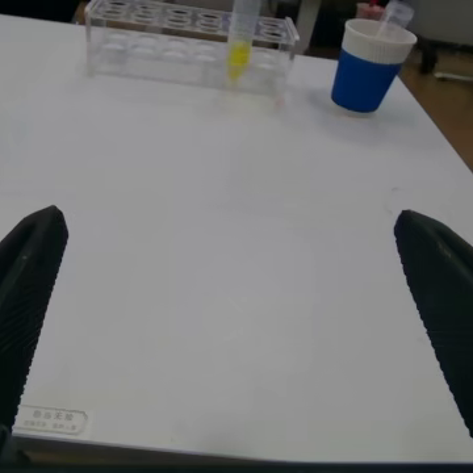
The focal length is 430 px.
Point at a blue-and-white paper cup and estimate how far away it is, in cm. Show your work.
Position in the image: (379, 44)
Edges: (339, 60), (397, 72)
Apparent size = sqrt((397 - 339)^2 + (72 - 60)^2) = 59 px
Physical size ≈ 6.4 cm
Depth = focal length * physical size / apparent size = 430 * 6.4 / 59 = 46.6 cm
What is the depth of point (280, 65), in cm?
51.6
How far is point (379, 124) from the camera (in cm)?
50.2
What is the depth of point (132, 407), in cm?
22.7
